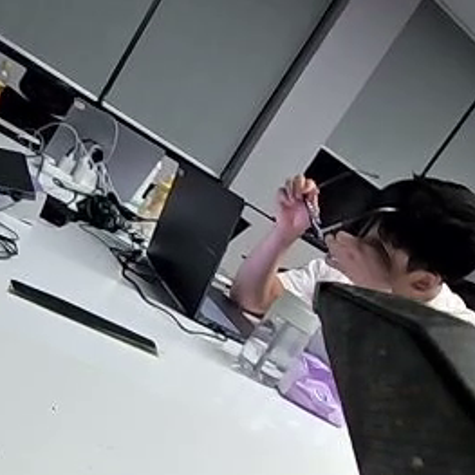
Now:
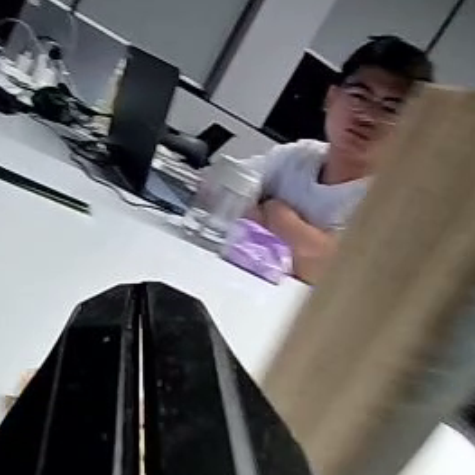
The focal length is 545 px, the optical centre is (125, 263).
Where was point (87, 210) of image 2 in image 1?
[154, 350]
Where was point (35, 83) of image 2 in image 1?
[76, 184]
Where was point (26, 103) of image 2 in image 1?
[72, 210]
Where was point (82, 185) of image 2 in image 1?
[141, 313]
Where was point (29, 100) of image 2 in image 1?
[75, 205]
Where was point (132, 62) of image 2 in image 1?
[183, 176]
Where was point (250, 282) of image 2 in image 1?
[315, 428]
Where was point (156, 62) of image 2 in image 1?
[214, 186]
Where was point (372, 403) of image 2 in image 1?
out of view
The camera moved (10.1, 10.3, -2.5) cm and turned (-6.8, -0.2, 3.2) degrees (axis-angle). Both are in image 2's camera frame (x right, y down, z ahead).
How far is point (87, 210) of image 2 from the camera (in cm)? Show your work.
In image 1: (154, 350)
Lens distortion: small
With the camera's turn undone = (154, 350) rotated by (6.8, 0.2, -3.2) degrees = (159, 283)
Shift in y = 283 - 210 = 73 px
Pixels from centre = 283 - 263 = 20 px
Depth = (focal length * move down - pixels from centre * move ahead) / shift = (545 * 10.3 - 20 * (-2.5)) / 73 = (5613.5 - (-50)) / 73 = 5663.5 / 73 = 77.6 cm
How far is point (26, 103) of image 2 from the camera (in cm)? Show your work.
In image 1: (72, 210)
Lens distortion: small
With the camera's turn undone = (72, 210) rotated by (6.8, 0.2, -3.2) degrees = (68, 147)
Shift in y = 147 - 103 = 44 px
Pixels from centre = 147 - 263 = -116 px
Depth = (focal length * move down - pixels from centre * move ahead) / shift = (545 * 10.3 - (-116) * (-2.5)) / 44 = (5613.5 - 290) / 44 = 5323.5 / 44 = 121.0 cm
